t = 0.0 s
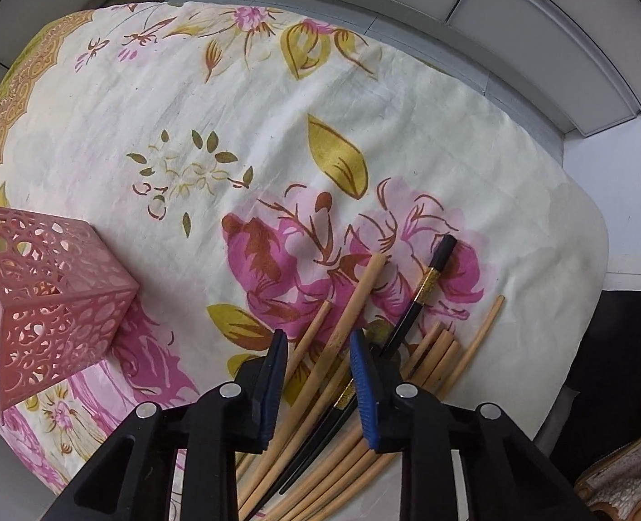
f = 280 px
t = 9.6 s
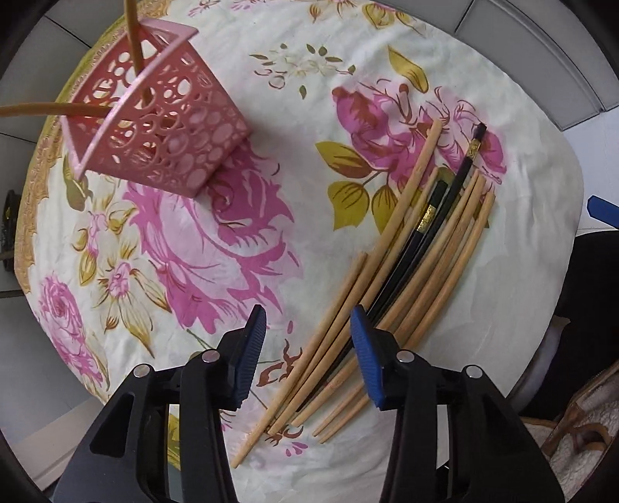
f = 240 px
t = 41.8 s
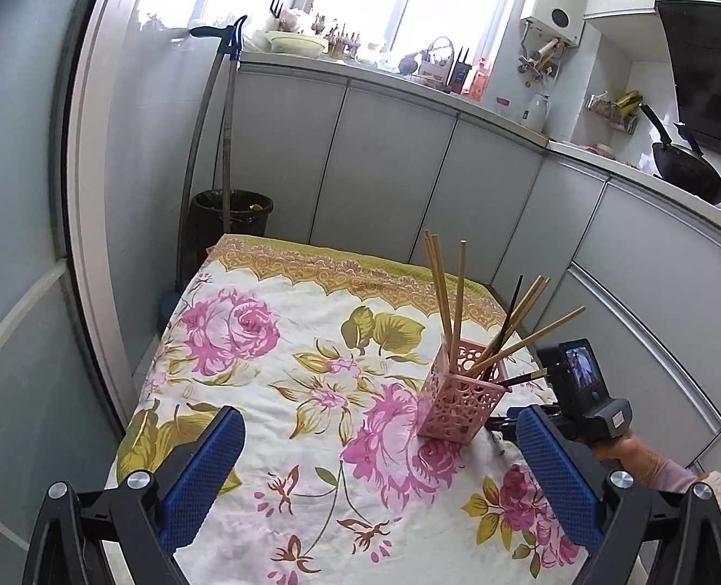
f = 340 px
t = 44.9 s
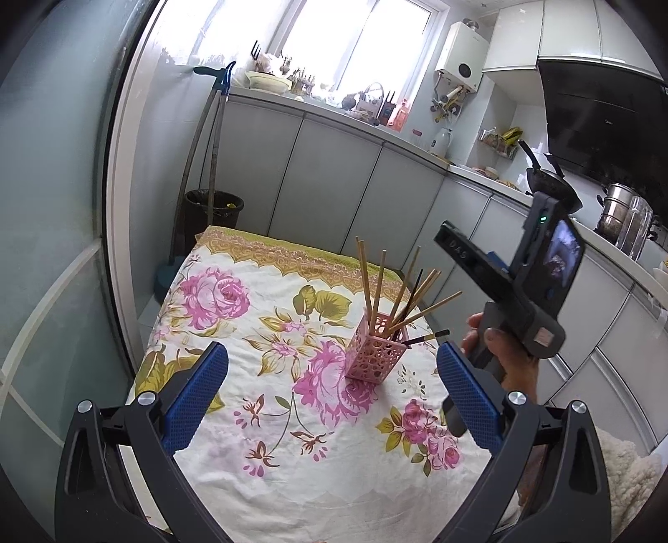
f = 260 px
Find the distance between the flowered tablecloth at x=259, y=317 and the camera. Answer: ~45.5 centimeters
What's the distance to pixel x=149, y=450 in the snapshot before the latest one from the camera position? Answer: ~24.4 centimeters
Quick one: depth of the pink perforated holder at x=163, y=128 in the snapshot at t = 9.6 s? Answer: ~8.6 centimeters
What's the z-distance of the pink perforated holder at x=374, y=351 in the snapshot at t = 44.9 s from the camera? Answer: ~38.0 centimeters
